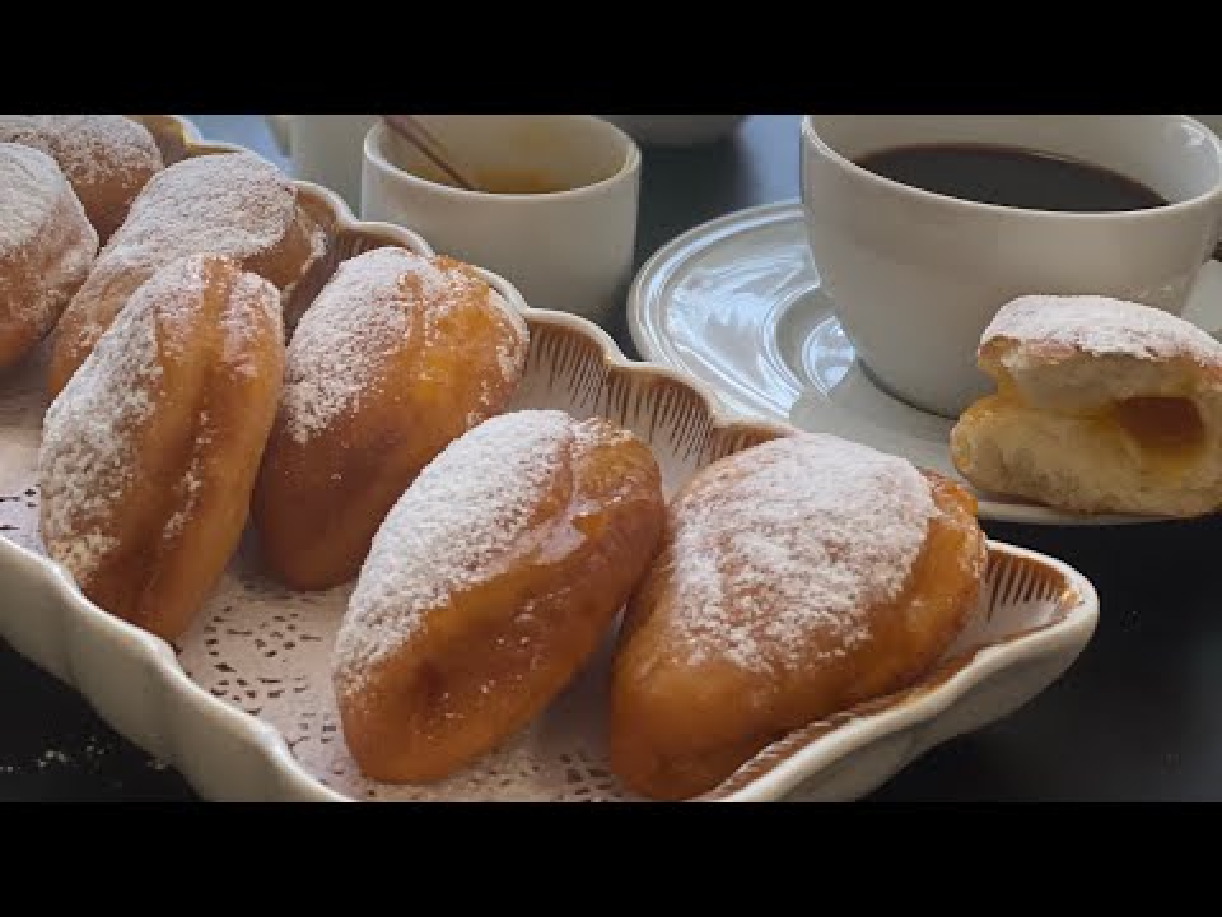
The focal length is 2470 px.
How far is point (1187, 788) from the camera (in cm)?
53.2
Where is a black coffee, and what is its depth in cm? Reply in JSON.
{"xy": [1011, 177], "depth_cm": 68.2}
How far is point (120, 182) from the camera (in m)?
0.652
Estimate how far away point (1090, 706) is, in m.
0.554
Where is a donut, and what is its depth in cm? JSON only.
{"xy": [161, 444], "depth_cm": 51.3}
